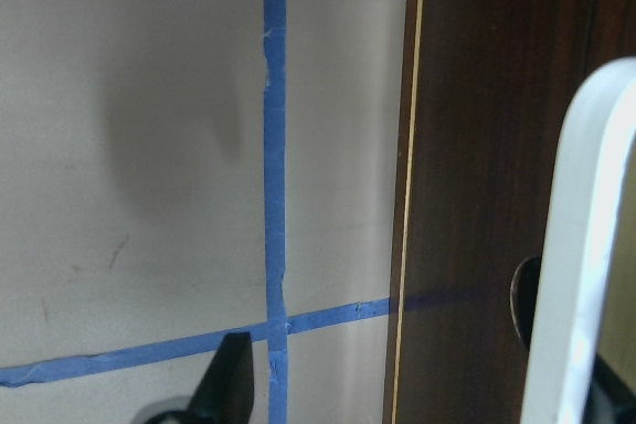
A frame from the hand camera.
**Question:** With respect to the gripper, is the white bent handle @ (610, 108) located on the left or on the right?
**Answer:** right

